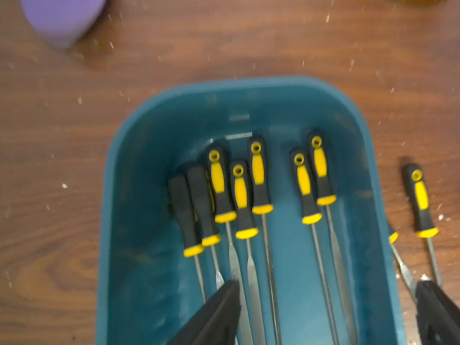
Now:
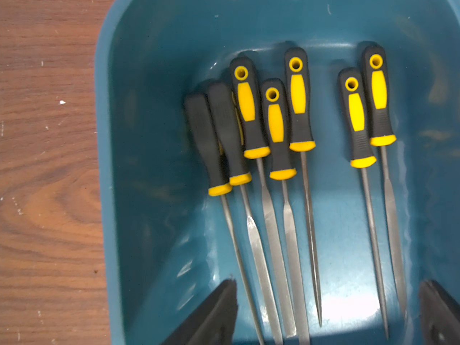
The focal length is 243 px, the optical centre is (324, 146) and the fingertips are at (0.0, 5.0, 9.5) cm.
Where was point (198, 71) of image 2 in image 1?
[180, 156]
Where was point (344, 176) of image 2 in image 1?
[297, 230]
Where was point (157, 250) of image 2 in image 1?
[134, 310]
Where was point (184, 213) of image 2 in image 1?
[161, 274]
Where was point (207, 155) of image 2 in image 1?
[184, 222]
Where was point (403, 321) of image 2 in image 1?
out of view
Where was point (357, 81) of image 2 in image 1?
[303, 157]
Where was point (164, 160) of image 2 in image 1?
[148, 229]
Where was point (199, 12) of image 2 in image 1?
[182, 118]
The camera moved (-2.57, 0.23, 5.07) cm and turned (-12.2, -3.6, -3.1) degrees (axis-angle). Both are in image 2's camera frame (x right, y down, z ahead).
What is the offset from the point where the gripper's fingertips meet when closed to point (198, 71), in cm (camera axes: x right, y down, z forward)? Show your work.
Same point in image 1: (180, 156)
Lens distortion: small, but non-square pixels can throw off triangulation
Depth by eye ≈ 15.7 cm
Right of the camera ≈ -8.2 cm
Down from the camera ≈ -4.5 cm
Offset = (right, down, depth) − fingertips = (-8.2, -4.5, 15.7) − (0.0, 5.0, 9.5) = (-8.2, -9.5, 6.2) cm
Between the fingers? no
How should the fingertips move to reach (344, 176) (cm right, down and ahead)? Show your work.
Same point in image 1: (297, 230)
Lens distortion: small
Corrected for the turn = (297, 230) rotated by (12.2, 3.6, 3.1) degrees = (310, 174)
Parallax in x = 310 − 344 = -34 px
Pixels from centre = 310 − 324 = -14 px
Depth = (focal length × move right − pixels from centre × move ahead) / parallax = (243 × (-2.57) − (-14) × 5.07) / (-34) = (-624.51 − (-70.98)) / (-34) = -553.53 / (-34) = 16.3 cm
Right of the camera = (x − centre x) × depth / focal length = (344 − 324) × 16.3 / 243 = 1.3 cm
Down from the camera = (y − centre y) × depth / focal length = (176 − 146) × 16.3 / 243 = 2.0 cm
Offset = (right, down, depth) − fingertips = (1.3, 2.0, 16.3) − (0.0, 5.0, 9.5) = (1.3, -3.0, 6.8) cm
Between the fingers? no
